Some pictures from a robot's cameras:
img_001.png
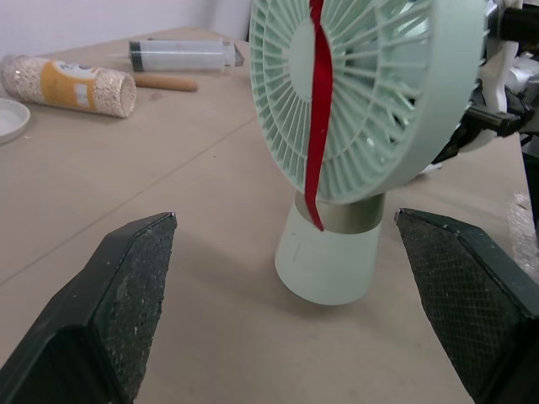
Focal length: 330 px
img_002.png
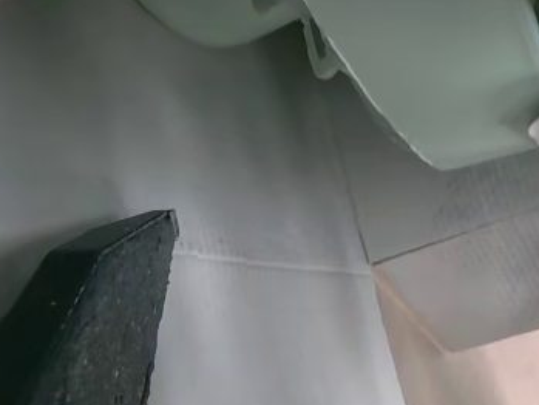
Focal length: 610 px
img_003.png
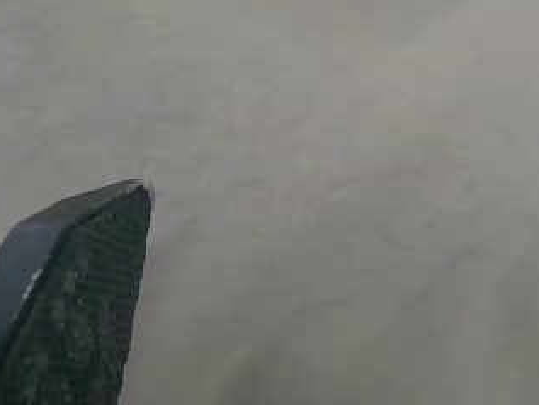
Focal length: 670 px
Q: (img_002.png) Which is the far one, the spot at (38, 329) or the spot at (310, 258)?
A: the spot at (310, 258)
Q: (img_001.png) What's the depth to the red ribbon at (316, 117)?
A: 15.3 centimeters
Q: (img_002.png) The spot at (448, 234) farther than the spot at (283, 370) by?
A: 3.7 centimeters
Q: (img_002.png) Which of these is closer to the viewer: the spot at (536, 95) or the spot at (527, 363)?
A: the spot at (536, 95)
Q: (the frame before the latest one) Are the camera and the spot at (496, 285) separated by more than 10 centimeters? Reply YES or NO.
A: YES
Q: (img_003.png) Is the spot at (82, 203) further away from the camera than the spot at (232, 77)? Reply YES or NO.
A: NO
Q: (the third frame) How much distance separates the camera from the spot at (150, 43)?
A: 17.3 centimeters
